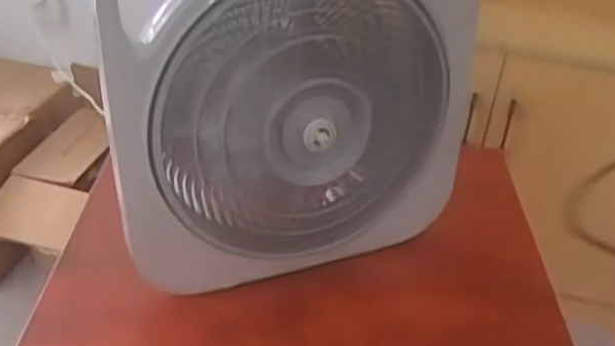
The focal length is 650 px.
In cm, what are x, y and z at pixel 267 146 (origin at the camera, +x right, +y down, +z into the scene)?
(-3.3, -2.3, 54.3)

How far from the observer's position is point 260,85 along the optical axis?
52.1 centimetres

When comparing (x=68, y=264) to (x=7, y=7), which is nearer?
(x=68, y=264)

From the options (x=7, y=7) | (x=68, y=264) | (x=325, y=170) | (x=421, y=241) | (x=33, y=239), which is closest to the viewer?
(x=325, y=170)

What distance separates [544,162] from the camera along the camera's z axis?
1.393 meters

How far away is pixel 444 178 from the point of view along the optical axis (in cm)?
66.8

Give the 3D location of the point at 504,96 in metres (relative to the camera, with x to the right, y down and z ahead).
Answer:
(0.382, -0.149, 1.252)

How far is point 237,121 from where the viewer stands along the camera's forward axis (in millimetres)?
529

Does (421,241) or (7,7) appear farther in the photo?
(7,7)

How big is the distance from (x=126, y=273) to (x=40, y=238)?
27.36 inches

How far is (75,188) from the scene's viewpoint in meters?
1.388

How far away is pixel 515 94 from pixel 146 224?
3.025 ft

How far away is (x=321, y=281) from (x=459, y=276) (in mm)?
147

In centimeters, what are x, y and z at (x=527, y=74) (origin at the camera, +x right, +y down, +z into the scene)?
(43.0, -19.3, 126.1)

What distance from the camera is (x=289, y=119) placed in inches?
21.25

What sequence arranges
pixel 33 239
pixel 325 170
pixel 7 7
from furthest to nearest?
pixel 7 7 → pixel 33 239 → pixel 325 170

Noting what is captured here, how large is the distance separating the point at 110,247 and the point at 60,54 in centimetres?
116.0

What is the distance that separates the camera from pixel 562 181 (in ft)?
4.638

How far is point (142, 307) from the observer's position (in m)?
0.604

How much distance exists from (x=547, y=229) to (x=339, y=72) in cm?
98.5

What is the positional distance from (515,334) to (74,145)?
3.799 feet

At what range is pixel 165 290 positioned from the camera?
1.976 ft
